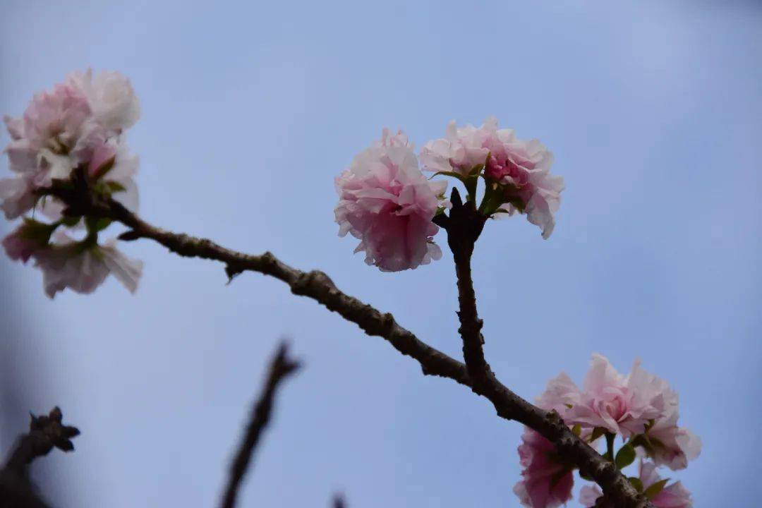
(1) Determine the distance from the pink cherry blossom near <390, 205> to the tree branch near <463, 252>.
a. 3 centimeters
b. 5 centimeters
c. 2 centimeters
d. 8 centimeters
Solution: a
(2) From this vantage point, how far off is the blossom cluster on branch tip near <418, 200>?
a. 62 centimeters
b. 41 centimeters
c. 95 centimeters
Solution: b
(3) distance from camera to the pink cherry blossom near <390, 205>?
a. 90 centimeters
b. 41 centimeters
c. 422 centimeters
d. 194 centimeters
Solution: b
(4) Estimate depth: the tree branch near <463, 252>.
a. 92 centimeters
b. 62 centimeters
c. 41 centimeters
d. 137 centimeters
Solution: c
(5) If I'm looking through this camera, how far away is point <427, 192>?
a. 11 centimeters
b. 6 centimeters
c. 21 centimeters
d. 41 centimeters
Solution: d
